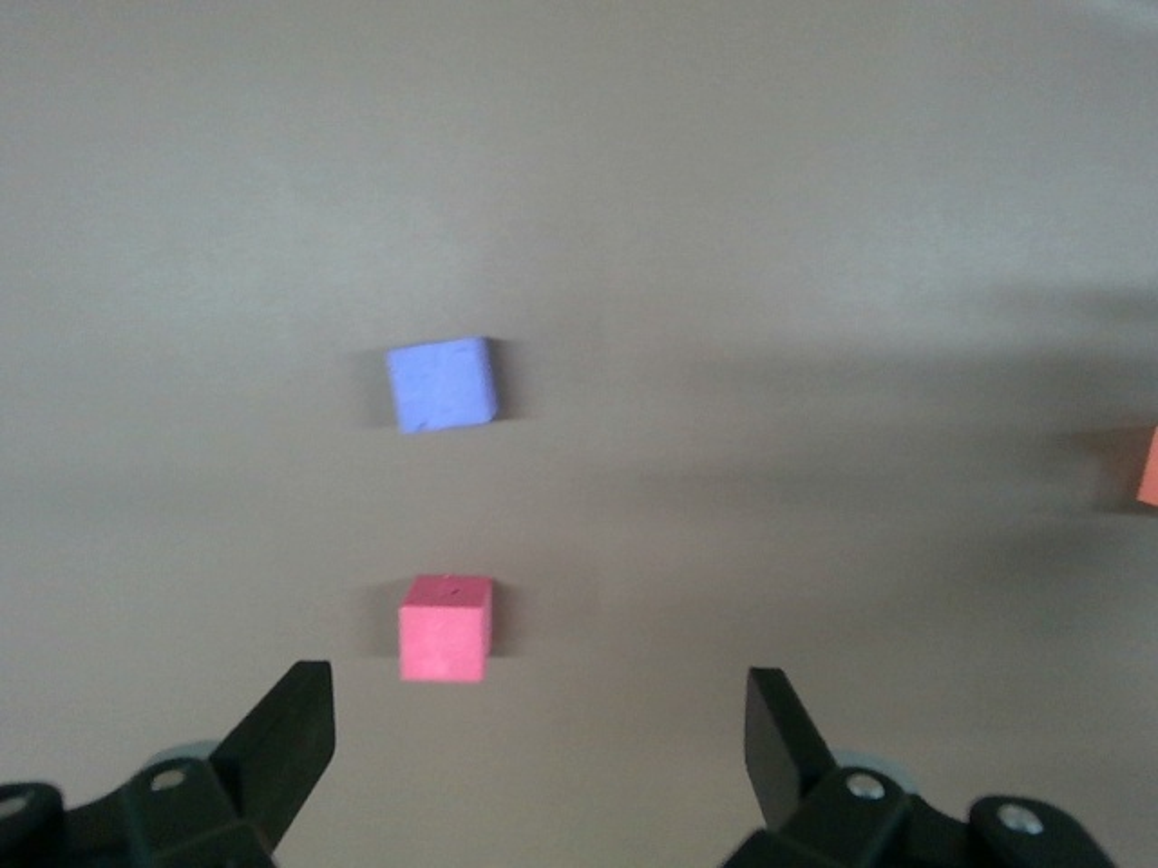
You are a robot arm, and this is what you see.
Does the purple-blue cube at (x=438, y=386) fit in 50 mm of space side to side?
nope
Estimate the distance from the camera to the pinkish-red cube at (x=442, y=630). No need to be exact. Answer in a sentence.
It's roughly 514 mm from the lens.
